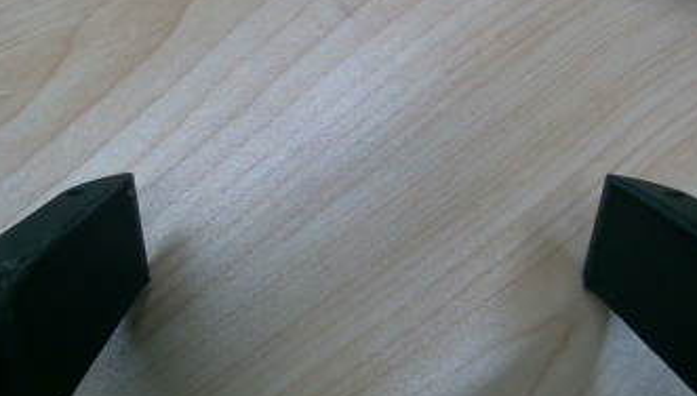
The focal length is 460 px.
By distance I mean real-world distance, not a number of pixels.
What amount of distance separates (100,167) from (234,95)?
0.117 ft

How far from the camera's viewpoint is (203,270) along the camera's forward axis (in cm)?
9.5

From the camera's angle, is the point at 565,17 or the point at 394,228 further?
the point at 565,17

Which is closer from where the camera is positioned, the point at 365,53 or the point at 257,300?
the point at 257,300

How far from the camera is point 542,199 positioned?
10.5cm

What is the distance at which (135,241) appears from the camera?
80 mm

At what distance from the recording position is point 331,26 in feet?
0.401

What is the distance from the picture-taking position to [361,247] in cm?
9.9

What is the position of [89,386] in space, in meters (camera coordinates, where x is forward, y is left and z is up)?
(0.085, 0.050, -0.036)

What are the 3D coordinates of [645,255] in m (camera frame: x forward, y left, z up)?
(0.074, -0.047, -0.009)

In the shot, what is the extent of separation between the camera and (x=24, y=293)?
54mm

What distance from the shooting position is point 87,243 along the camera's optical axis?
0.217 ft

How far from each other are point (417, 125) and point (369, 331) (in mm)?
50

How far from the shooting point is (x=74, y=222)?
0.064 metres

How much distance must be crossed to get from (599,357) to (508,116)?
0.185ft

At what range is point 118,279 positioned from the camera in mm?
74

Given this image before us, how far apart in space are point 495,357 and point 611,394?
0.022 metres

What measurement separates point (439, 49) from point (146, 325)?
3.78 inches

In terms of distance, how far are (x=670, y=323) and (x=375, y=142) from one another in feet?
0.214

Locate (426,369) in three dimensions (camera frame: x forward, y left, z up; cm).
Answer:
(9.0, -1.5, -3.3)
